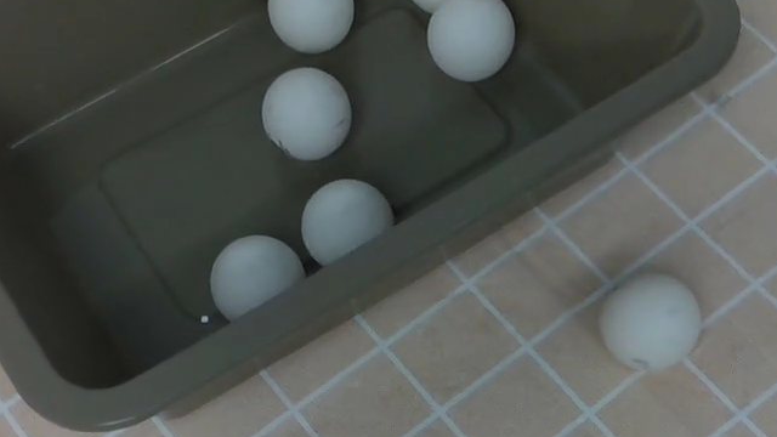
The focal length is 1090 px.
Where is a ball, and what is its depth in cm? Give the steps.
Pixel: (648, 319)
Endpoints: (600, 322), (701, 322)
Span in the image = 701 - 600 = 101 px
True span ≈ 4.0 cm
Distance = focal length * true span / span in the image = 1090 * 4.0 / 101 = 43.2 cm
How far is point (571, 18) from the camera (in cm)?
49.2
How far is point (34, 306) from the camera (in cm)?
40.9
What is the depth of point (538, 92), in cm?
51.6
